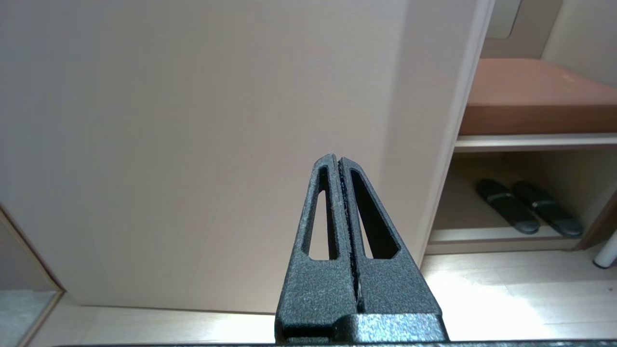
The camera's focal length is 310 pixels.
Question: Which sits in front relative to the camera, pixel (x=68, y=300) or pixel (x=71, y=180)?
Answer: Pixel (x=71, y=180)

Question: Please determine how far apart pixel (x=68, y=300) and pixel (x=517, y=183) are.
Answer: Roughly 158.0 cm

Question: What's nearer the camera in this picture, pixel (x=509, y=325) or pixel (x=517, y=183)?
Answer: Pixel (x=509, y=325)

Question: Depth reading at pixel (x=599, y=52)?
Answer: Roughly 97.5 cm

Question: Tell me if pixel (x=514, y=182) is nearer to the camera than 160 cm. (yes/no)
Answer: Yes

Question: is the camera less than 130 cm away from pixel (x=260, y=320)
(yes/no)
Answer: Yes

